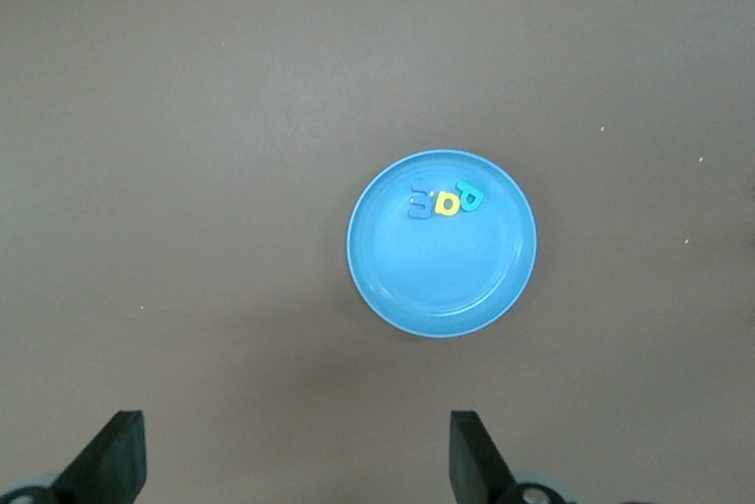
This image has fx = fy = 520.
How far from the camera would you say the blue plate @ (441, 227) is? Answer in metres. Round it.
Around 0.55 m.
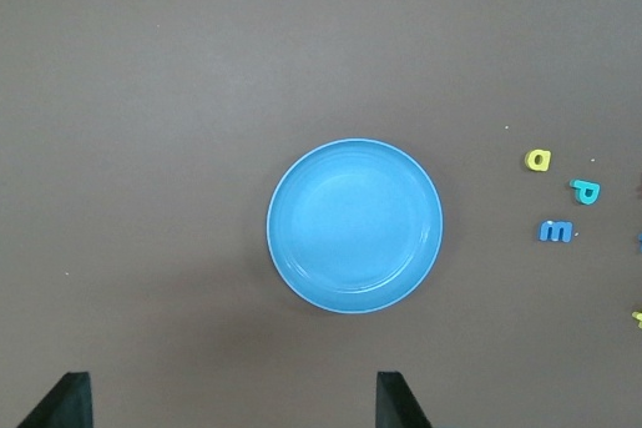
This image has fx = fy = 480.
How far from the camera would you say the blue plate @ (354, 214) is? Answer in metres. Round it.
Around 0.55 m.
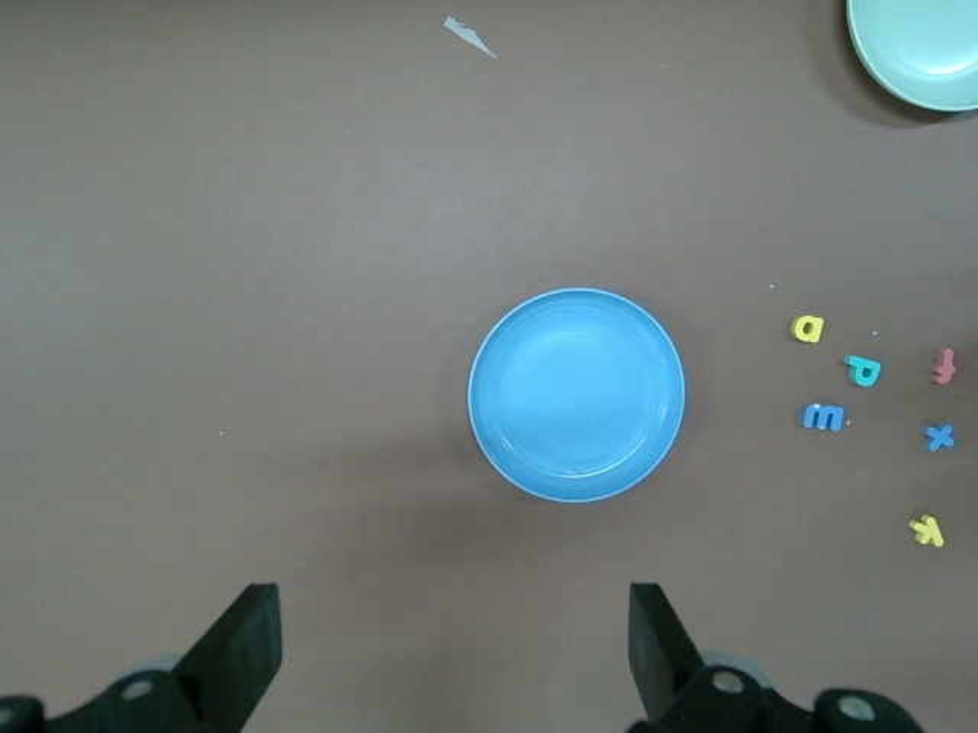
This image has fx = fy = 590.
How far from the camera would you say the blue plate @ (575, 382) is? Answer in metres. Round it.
Around 0.55 m.
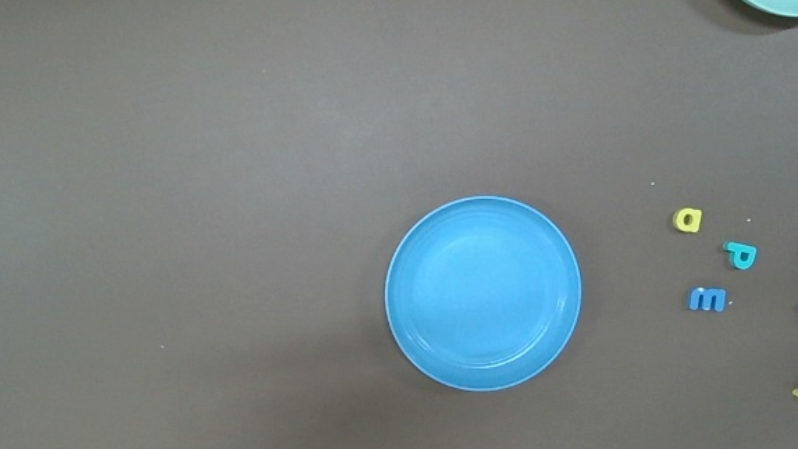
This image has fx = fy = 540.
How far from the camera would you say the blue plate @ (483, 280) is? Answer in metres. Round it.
Around 0.55 m.
